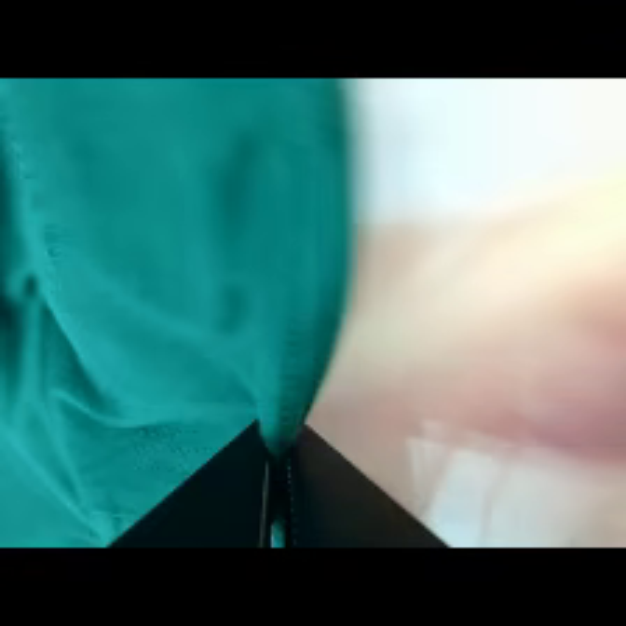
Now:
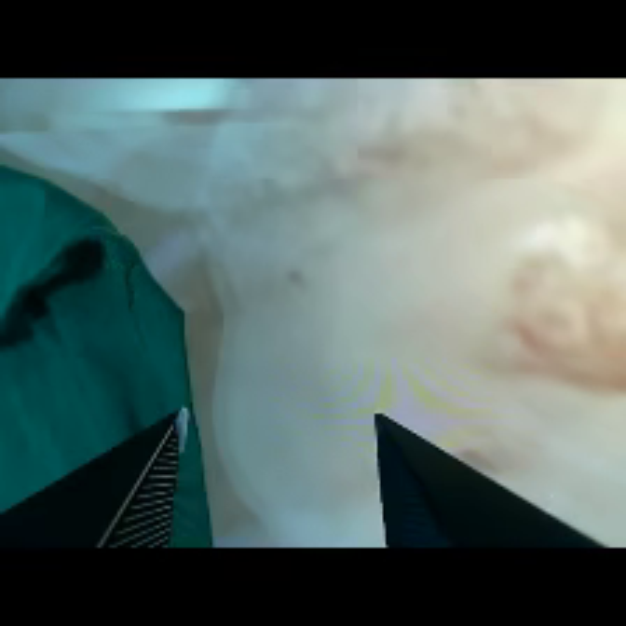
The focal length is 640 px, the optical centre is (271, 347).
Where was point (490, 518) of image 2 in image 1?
on the gripper
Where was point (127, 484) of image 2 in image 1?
on the gripper
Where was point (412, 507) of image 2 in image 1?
on the gripper
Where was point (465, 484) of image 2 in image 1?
on the gripper
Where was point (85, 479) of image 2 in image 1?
on the gripper
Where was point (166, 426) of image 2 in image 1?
on the gripper
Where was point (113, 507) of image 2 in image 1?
on the gripper
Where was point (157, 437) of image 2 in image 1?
on the gripper
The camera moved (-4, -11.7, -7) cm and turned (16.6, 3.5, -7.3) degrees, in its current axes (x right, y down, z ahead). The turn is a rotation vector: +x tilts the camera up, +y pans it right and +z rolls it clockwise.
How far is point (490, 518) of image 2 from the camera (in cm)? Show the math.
Match in image 1: it moves with the camera, so can't triangulate
Depth ≈ 11.6 cm
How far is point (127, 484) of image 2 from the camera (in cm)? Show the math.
Match in image 1: it moves with the camera, so can't triangulate
Depth ≈ 11.8 cm
